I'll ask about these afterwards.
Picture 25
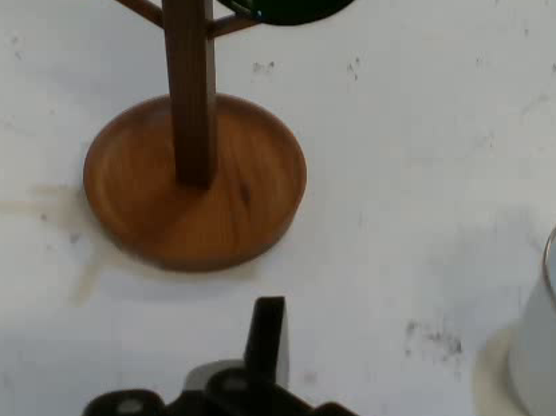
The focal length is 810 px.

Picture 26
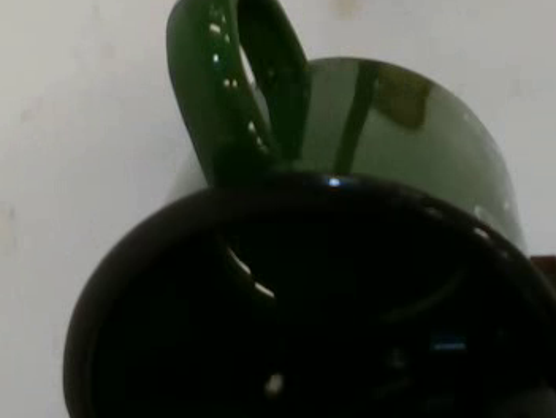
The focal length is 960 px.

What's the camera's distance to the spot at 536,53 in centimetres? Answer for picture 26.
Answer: 35.0 cm.
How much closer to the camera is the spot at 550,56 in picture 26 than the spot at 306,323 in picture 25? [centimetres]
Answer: 14.4 cm.
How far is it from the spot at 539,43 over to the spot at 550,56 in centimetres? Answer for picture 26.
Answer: 0.7 cm.
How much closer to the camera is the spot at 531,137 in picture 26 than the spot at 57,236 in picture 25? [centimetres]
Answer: 19.1 cm.
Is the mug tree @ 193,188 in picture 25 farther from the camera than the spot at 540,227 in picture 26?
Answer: Yes.
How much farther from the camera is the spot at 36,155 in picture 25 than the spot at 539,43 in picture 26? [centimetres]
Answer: 22.7 cm.
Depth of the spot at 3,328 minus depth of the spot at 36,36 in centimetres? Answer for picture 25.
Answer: -17.7 cm.
